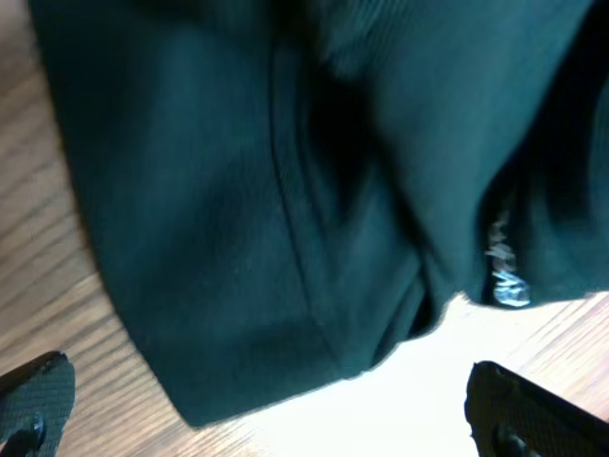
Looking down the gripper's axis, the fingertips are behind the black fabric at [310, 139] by 5.1 cm.
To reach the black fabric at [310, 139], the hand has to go right.
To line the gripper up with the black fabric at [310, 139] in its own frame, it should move 1.2 cm to the right and 4.2 cm up.
